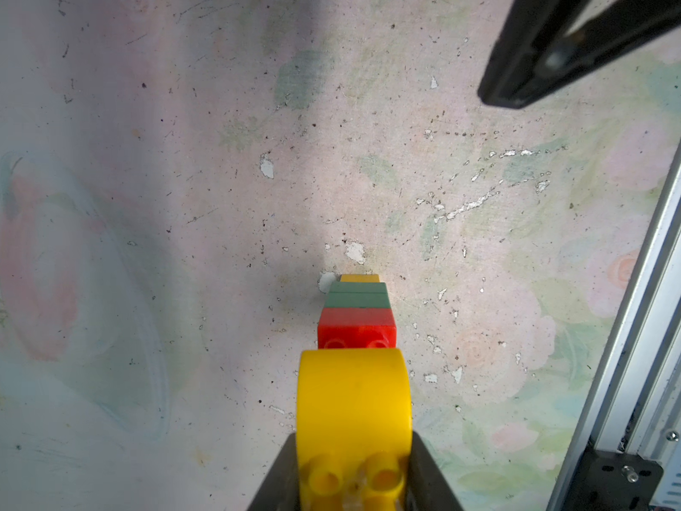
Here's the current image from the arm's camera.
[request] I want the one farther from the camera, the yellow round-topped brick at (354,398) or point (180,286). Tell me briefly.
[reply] Point (180,286) is further away.
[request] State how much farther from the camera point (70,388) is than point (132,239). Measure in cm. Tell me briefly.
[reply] 4.3 centimetres farther.
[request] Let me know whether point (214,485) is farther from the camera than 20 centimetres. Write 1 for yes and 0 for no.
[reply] 1
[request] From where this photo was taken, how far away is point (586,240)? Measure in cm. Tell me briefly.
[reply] It's 22.3 centimetres away.
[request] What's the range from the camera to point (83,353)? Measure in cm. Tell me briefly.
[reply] I'd say 28.8 centimetres.
